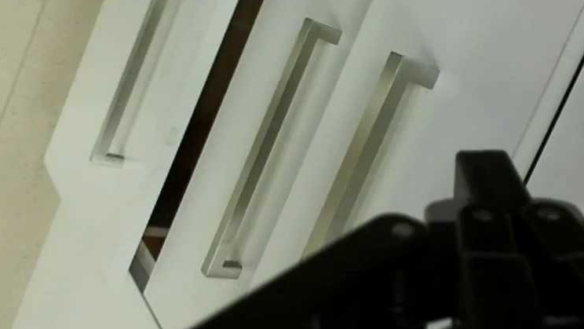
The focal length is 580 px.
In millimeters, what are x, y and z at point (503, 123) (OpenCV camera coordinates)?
(122, -23, 320)

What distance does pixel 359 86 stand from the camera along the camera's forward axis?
44.7 centimetres

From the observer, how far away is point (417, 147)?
1.256ft

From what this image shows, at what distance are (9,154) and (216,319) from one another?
1035 millimetres

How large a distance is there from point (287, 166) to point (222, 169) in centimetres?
10.4

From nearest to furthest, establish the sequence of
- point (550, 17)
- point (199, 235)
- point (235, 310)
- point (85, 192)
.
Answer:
point (235, 310) → point (550, 17) → point (199, 235) → point (85, 192)

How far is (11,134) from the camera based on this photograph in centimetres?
101.7

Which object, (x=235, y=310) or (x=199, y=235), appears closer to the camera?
(x=235, y=310)

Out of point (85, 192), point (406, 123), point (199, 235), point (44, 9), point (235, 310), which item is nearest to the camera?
point (235, 310)

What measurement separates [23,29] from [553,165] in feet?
2.91

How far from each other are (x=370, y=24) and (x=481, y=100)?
143mm

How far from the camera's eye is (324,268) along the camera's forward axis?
0.11 m

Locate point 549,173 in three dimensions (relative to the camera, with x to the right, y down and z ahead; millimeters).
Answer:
(138, 5, 294)

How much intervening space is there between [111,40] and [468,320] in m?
0.80

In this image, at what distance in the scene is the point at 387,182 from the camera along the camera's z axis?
1.322ft

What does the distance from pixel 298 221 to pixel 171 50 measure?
286mm

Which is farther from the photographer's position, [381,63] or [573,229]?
[381,63]

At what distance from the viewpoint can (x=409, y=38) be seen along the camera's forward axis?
405mm

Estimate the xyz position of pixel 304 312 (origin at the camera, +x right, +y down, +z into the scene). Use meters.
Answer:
(0.002, 0.024, 0.098)

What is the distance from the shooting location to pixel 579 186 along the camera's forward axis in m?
0.28

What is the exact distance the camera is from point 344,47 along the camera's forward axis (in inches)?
19.71

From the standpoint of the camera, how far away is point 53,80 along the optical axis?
1.01m

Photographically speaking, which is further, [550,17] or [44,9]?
[44,9]
